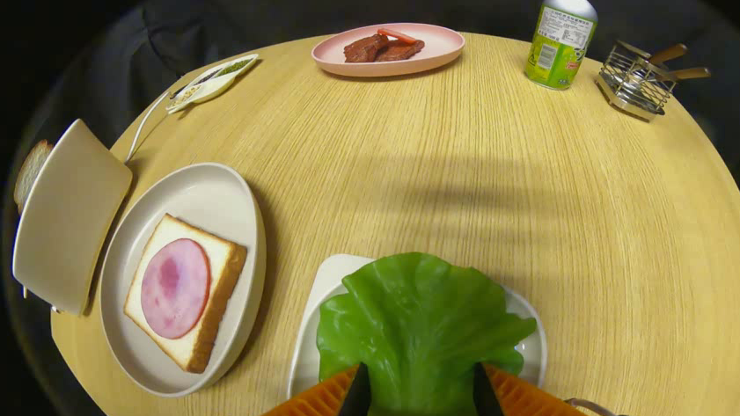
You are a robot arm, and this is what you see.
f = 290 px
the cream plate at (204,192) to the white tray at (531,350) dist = 29.5 cm
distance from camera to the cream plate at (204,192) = 24.0 cm
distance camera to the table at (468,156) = 22.9 cm
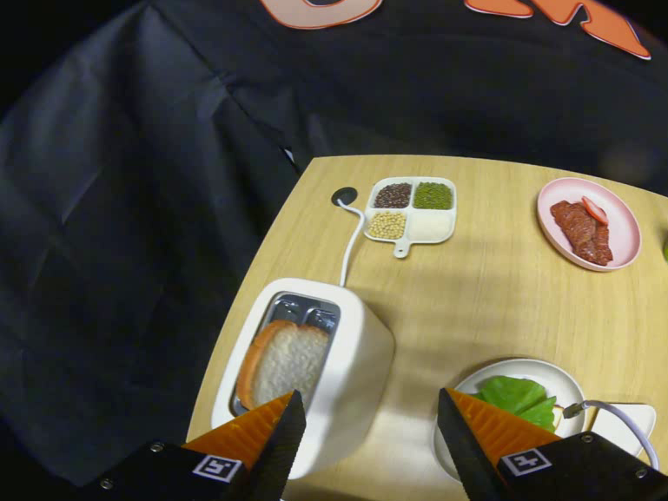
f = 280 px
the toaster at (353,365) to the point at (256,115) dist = 80.9 cm
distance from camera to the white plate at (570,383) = 21.7 cm
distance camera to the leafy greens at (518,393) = 24.2 cm
